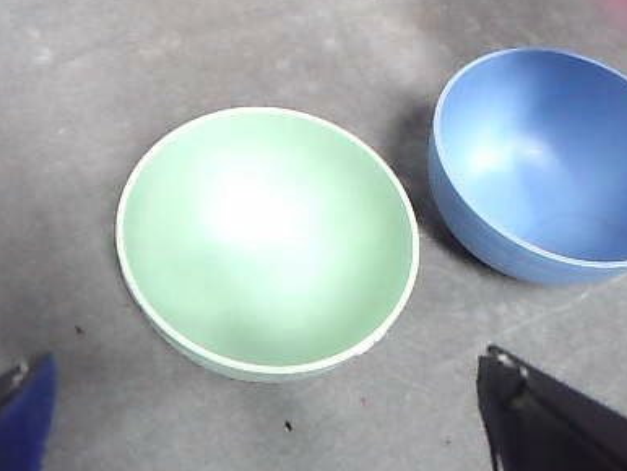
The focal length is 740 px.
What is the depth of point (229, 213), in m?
0.433
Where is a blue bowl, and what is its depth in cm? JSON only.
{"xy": [567, 169], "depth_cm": 47.0}
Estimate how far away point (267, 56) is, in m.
0.525
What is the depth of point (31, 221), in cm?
43.8
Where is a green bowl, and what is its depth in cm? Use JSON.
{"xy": [267, 241], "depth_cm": 43.3}
